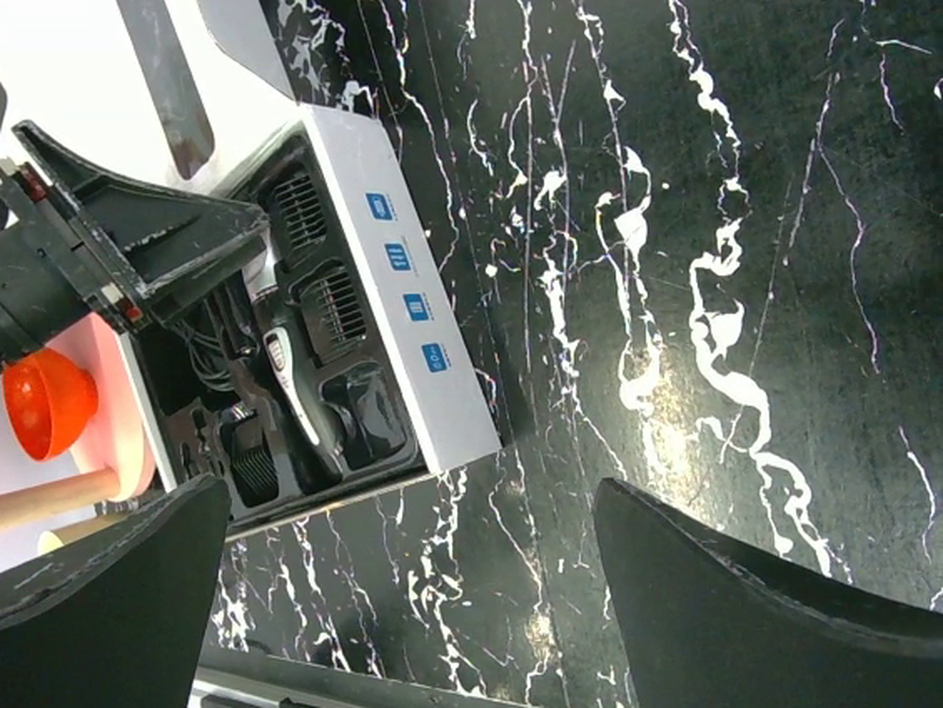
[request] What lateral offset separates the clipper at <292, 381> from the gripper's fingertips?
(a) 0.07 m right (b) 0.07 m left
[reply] b
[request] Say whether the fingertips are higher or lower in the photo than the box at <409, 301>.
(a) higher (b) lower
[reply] b
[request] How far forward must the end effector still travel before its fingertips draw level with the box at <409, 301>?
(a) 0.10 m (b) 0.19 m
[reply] b
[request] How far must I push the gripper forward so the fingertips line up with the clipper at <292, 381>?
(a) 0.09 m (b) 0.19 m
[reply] b
